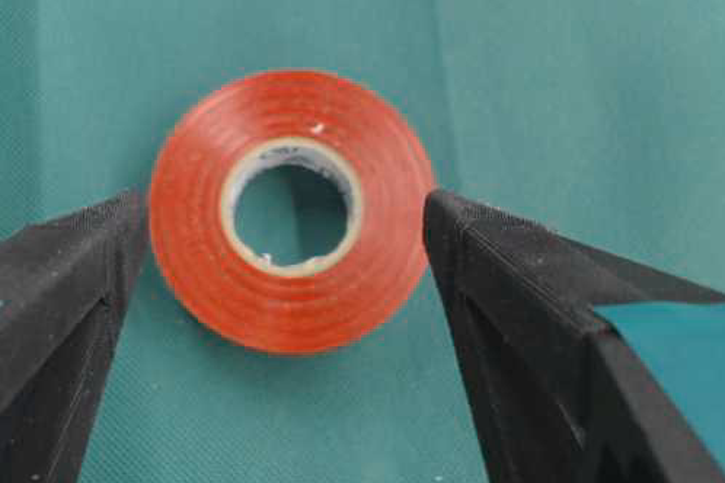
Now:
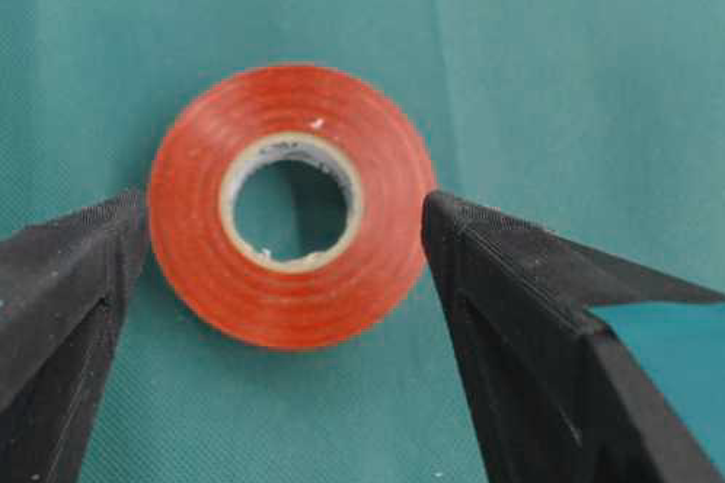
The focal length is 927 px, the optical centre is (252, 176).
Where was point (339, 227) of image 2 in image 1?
[340, 232]
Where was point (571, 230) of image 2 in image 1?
[570, 234]
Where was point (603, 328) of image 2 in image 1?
on the gripper
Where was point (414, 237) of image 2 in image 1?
[415, 240]
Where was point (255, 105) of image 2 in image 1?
[256, 110]
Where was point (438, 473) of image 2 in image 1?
[439, 477]
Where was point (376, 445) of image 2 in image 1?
[376, 449]
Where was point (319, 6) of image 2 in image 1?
[320, 11]
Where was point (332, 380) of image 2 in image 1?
[332, 383]
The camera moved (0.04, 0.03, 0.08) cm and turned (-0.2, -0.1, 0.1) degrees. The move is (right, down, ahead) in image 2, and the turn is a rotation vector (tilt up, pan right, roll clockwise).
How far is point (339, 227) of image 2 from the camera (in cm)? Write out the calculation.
In image 1: (340, 232)
Lens distortion: small
With the camera's turn undone = (340, 232) rotated by (0.2, 0.1, -0.1) degrees = (342, 229)
Shift in x = 342 - 339 = 3 px, too small to triangulate
Depth ≈ 25.0 cm
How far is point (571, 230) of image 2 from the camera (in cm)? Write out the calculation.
In image 1: (570, 234)
Lens distortion: small
With the camera's turn undone = (570, 234) rotated by (0.2, 0.1, -0.1) degrees = (572, 230)
Shift in x = 572 - 571 = 1 px, too small to triangulate
Depth ≈ 25.0 cm
